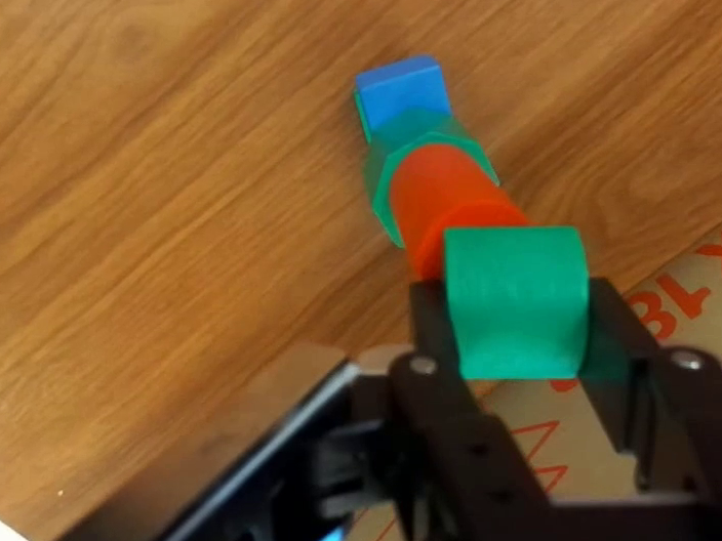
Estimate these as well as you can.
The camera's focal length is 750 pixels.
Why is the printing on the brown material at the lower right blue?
The printing on the brown material is actually red, not blue.
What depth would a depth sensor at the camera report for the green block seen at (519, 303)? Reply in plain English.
Somewhere near 0.154 m.
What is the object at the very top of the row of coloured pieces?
A blue block
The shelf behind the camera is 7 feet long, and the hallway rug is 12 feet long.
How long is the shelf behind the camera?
The shelf behind the camera is 7 feet long.
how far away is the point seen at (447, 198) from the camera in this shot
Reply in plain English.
Approximately 0.190 m.
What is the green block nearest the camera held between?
The black gripper's fingers
